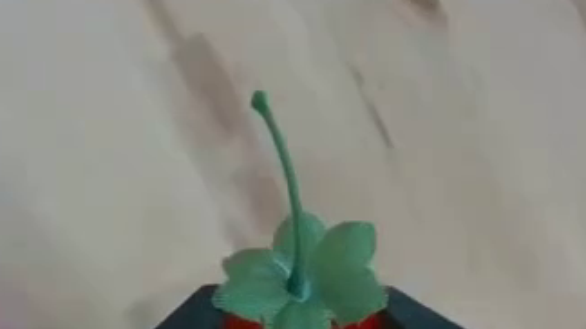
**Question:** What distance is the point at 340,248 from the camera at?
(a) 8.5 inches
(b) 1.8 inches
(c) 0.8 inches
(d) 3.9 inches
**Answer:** d

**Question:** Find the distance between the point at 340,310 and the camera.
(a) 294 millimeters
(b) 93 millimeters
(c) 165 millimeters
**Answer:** b

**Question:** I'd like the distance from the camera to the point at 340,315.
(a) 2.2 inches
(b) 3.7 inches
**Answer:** b

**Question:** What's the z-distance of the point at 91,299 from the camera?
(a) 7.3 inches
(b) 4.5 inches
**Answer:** a

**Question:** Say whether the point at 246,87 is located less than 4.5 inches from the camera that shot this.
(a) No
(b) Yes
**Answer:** a

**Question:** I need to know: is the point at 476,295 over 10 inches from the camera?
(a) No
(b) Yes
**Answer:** a

